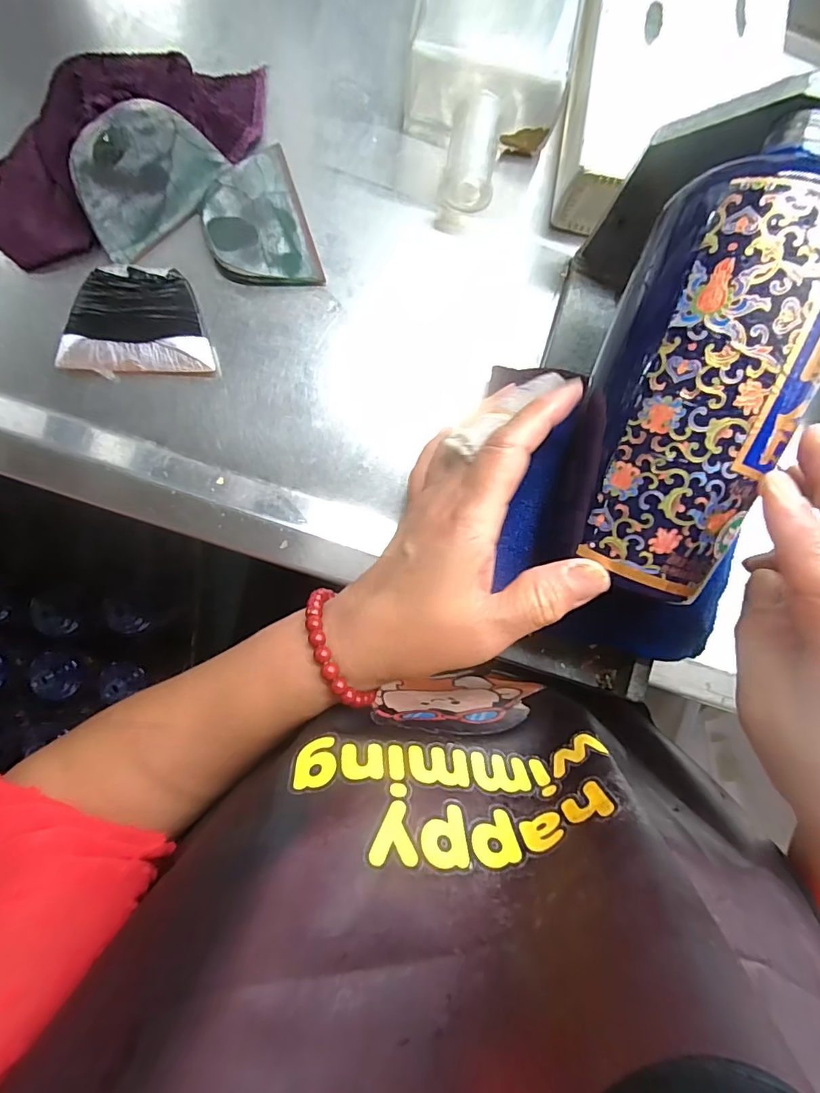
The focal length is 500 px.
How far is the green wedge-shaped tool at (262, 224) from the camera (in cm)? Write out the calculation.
Edge pixels: (262, 147), (310, 287)
Real span across the view: about 8.7 cm
Span in the image = sqrt((310 - 262)^2 + (287 - 147)^2) = 148 px
Depth = focal length * real span / span in the image = 500 * 8.7 / 148 = 29.4 cm
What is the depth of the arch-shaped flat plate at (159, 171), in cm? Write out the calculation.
Edge pixels: (97, 241), (214, 145)
Real span across the view: about 8.4 cm
Span in the image = sqrt((214 - 97)^2 + (241 - 145)^2) = 151 px
Depth = focal length * real span / span in the image = 500 * 8.4 / 151 = 27.8 cm
